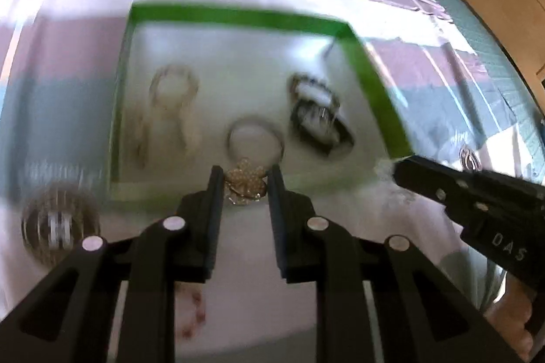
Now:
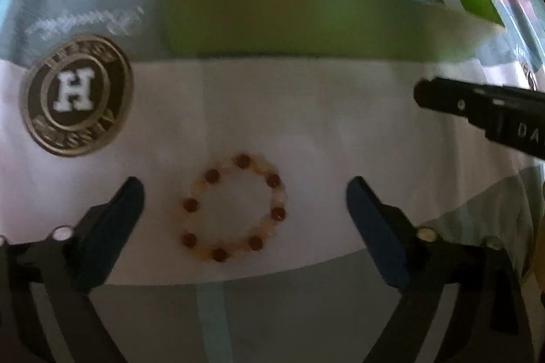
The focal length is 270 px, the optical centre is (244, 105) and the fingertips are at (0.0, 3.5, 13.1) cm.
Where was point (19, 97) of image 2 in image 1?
[19, 229]
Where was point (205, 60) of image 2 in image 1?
[150, 215]
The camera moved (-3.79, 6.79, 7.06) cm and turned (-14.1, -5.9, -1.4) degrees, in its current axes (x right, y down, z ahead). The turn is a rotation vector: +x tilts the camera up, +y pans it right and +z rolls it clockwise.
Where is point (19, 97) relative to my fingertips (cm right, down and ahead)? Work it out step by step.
Same point in image 1: (19, 229)
Lens distortion: too large to triangulate
Estimated depth ≈ 12.9 cm
Right of the camera ≈ -14.5 cm
Down from the camera ≈ -0.5 cm
Offset = (right, down, depth) − fingertips = (-14.5, -0.5, 12.9) − (0.0, 3.5, 13.1) = (-14.5, -4.0, -0.2) cm
Would closing now pinch that exact spot? no
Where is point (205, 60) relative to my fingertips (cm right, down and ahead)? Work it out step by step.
Same point in image 1: (150, 215)
Lens distortion: too large to triangulate
Estimated depth ≈ 16.6 cm
Right of the camera = (x − centre x) × depth ÷ focal length = (205 − 244) × 16.6 ÷ 270 = -2.4 cm
Down from the camera = (y − centre y) × depth ÷ focal length = (60 − 105) × 16.6 ÷ 270 = -2.8 cm
Offset = (right, down, depth) − fingertips = (-2.4, -2.8, 16.6) − (0.0, 3.5, 13.1) = (-2.4, -6.3, 3.5) cm
Would closing now pinch that exact spot? no
